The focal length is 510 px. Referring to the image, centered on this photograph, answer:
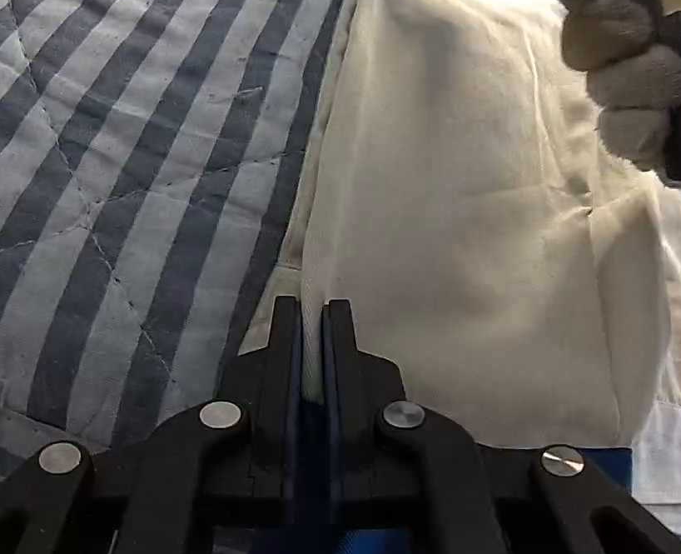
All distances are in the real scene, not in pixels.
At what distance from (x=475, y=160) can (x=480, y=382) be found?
8.6 centimetres

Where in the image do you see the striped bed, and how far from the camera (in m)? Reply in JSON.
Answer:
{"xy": [40, 125], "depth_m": 0.120}

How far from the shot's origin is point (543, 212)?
8.11 inches

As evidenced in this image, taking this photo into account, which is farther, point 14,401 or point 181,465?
point 14,401

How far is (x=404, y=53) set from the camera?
20.2 centimetres

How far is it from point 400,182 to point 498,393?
8.0 cm

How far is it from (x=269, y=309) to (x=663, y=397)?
0.200 meters

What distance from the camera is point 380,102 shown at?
0.184 metres

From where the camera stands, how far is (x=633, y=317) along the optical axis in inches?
7.87

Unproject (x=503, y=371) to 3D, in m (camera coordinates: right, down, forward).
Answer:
(0.056, 0.034, 0.172)

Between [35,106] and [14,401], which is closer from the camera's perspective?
[14,401]

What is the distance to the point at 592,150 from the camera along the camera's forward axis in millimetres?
240

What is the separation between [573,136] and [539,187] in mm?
54

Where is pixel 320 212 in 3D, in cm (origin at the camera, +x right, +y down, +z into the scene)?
(-0.6, -1.9, 15.0)

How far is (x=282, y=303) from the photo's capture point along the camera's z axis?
0.120 meters

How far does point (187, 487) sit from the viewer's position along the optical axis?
2.52 inches

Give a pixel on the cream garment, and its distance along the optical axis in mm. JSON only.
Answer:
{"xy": [481, 158], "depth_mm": 197}

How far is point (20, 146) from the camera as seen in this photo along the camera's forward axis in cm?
11.5

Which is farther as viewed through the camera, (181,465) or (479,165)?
(479,165)
